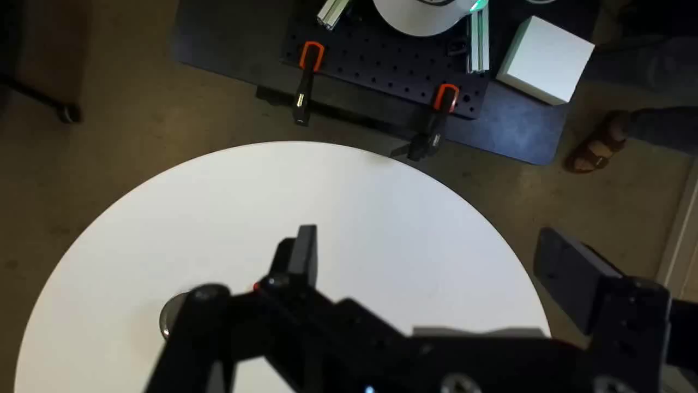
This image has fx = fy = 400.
The camera depth at pixel <250, 364> is 26.6 inches.
For pixel <264, 86> versus pixel <104, 72>, the deeper object is pixel <104, 72>.
The depth offset of pixel <665, 266> relative to pixel <605, 79> is 8.3 inches.
Of pixel <588, 146> and pixel <341, 232>, the more distant from the viewpoint is pixel <588, 146>.
The distance of pixel <250, 364> from pixel <341, 232> is about 10.8 inches.
Pixel <665, 266> and pixel <264, 86> sit about 60.2 inches from each other.
